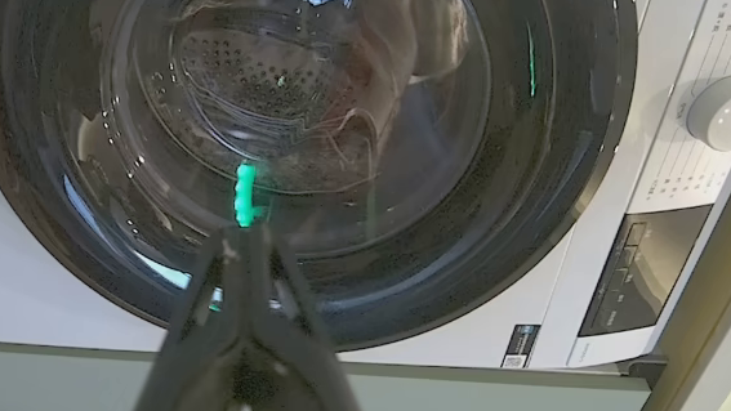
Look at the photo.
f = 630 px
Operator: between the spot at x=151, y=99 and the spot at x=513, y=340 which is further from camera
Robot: The spot at x=513, y=340.
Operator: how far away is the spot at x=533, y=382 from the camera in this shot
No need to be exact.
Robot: 70 centimetres.
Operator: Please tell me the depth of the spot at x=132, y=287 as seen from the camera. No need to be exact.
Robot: 53 centimetres.
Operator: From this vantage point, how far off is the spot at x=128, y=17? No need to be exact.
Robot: 43 centimetres.
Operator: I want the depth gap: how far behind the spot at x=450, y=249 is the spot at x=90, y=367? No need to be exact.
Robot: 15 centimetres.
